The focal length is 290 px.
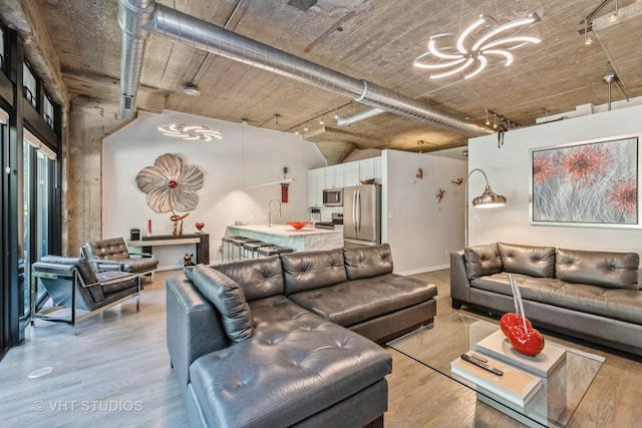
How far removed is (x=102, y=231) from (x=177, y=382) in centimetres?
468

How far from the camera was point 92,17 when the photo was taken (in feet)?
9.81

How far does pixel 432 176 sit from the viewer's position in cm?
632

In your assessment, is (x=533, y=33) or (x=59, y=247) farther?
(x=59, y=247)

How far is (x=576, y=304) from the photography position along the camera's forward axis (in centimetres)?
294

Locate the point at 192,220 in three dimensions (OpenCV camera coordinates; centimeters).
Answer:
(-292, 14, 657)

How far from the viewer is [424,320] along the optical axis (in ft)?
10.5

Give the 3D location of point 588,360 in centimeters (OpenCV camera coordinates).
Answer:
(188, 103, 204)

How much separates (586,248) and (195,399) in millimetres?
4831

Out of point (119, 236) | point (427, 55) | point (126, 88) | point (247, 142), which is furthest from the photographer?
point (247, 142)

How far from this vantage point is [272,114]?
613 centimetres

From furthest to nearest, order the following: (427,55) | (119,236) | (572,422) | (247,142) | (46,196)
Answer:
1. (247,142)
2. (119,236)
3. (46,196)
4. (427,55)
5. (572,422)

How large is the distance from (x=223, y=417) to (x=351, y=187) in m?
5.39

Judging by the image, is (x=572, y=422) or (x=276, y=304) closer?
(x=572, y=422)

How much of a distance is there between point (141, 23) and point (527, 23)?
2.98 meters

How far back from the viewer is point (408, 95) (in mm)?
5012

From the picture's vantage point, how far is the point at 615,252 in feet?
11.6

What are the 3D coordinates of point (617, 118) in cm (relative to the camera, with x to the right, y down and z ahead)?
(374, -120, 366)

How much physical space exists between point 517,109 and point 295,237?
15.9 feet

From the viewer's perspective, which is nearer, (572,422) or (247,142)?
(572,422)

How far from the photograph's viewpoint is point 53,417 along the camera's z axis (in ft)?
6.31

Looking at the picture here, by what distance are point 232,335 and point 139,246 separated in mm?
4839

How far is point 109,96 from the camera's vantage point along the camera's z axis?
206 inches
